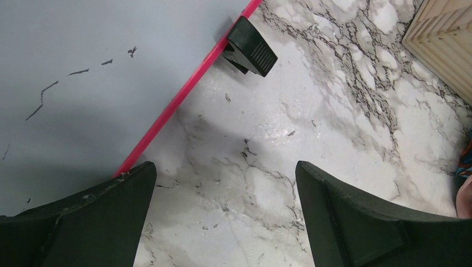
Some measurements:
Tell me whether the jaws would still fall short of the small black clip at (248, 53) once pushed 4 cm along their axis. Yes or no? no
Identify whether the small black clip at (248, 53) is left or right of the gripper in the image. Reply in plain English. From what I can see, right.
